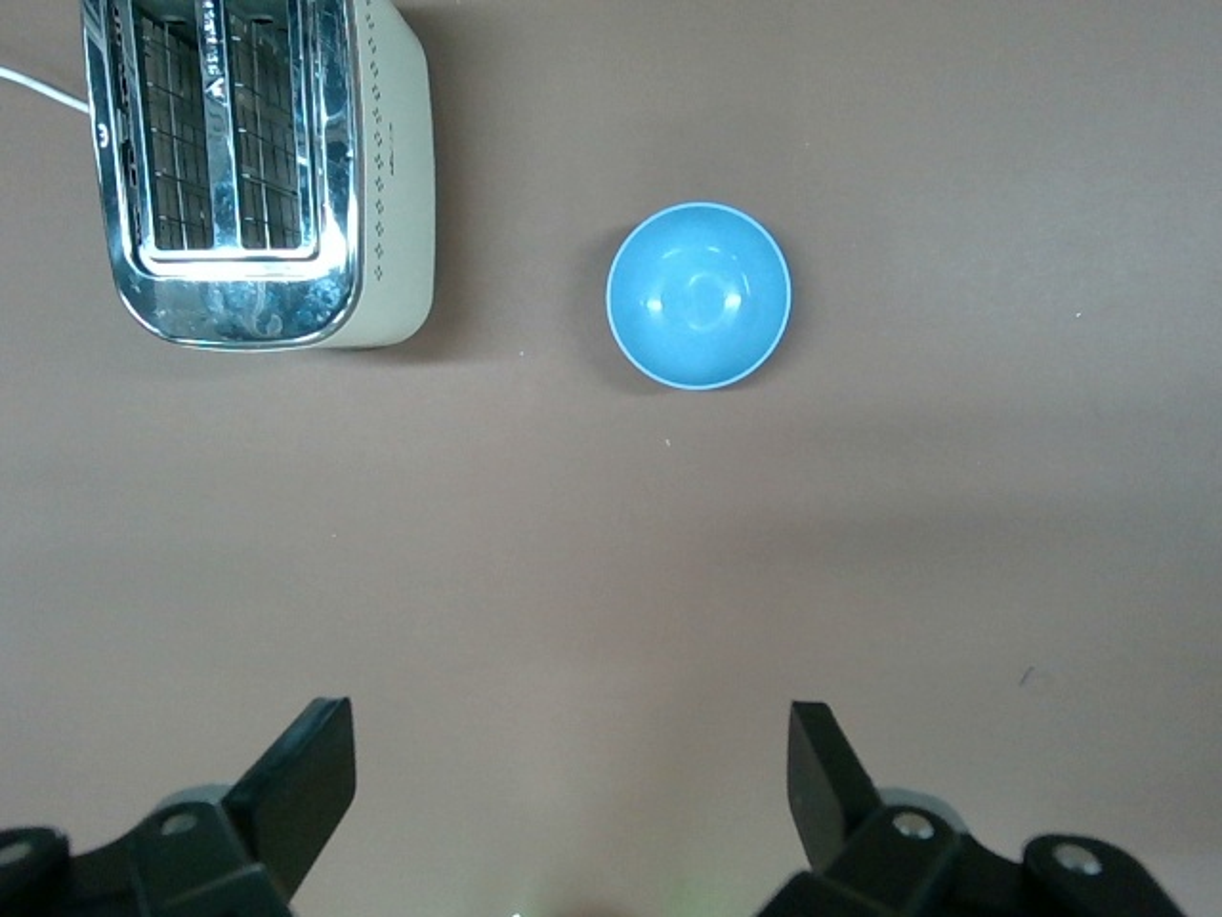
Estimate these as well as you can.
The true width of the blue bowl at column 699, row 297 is 138mm.
